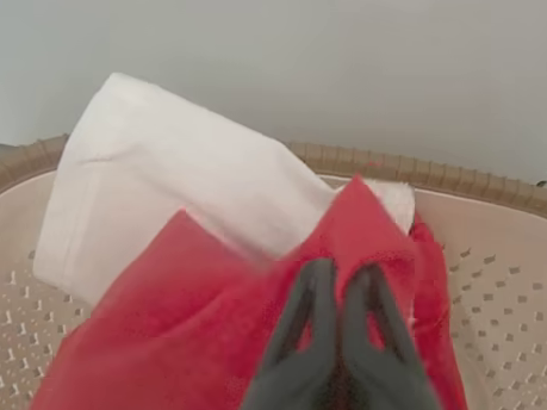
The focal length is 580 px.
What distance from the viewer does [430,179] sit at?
267 mm

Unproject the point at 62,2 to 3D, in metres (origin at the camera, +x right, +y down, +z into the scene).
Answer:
(-0.097, -0.093, 0.284)

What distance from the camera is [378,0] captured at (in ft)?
0.823

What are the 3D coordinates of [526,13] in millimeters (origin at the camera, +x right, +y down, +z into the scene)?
(109, -82, 242)

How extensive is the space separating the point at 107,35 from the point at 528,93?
0.697 ft

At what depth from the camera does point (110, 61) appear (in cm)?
31.7

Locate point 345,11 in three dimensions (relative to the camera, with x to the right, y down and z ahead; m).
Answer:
(0.032, -0.086, 0.260)

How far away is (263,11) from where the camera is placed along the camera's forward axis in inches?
10.57

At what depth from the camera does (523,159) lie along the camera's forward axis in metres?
0.335

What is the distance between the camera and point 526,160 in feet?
1.099

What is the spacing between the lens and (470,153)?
0.338 m

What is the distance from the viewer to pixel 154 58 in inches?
12.15

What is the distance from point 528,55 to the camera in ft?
0.862
